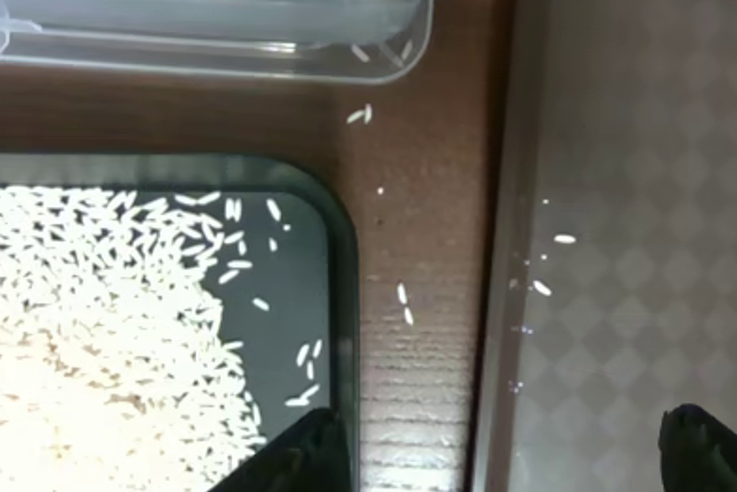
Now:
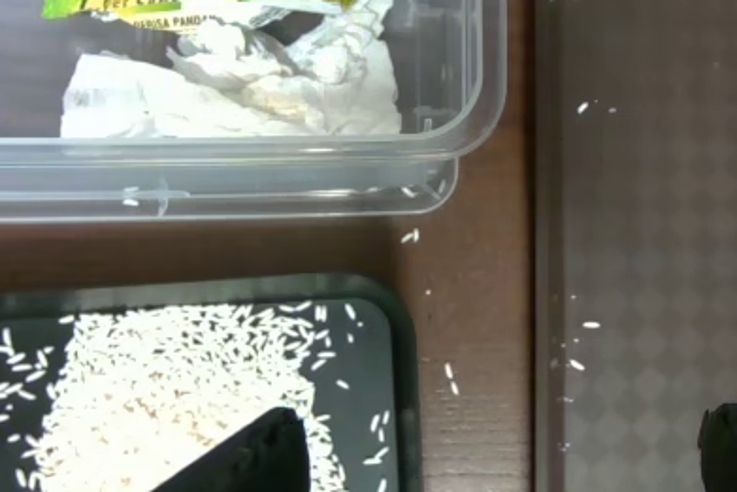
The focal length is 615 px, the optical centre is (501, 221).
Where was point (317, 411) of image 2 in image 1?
[226, 337]
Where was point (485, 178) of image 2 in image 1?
[462, 44]
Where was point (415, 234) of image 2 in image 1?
[367, 113]
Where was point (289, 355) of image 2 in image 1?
[188, 262]
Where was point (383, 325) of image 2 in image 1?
[318, 230]
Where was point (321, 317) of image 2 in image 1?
[233, 215]
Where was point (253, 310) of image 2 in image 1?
[138, 199]
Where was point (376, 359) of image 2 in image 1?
[306, 273]
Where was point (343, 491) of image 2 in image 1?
[258, 436]
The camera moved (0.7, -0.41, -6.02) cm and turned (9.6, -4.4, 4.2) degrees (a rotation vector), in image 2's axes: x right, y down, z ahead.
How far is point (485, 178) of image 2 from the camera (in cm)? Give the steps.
In image 1: (462, 44)
Lens distortion: small
Corrected for the turn = (462, 44) rotated by (-9.6, 4.4, -4.2) degrees = (501, 153)
Parallax in y = 153 − 178 = -25 px
Pixels from centre = 153 − 221 = -68 px
Depth = (focal length × move down − pixels from centre × move ahead) ÷ parallax = (615 × (-0.41) − (-68) × (-6.02)) ÷ (-25) = (-252.15 − 409.36) ÷ (-25) = -661.51 ÷ (-25) = 26.5 cm
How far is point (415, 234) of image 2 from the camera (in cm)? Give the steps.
In image 1: (367, 113)
Lens distortion: small
Corrected for the turn = (367, 113) rotated by (-9.6, 4.4, -4.2) degrees = (414, 226)
Parallax in y = 226 − 234 = -8 px, too small to triangulate
Depth ≈ 26.2 cm
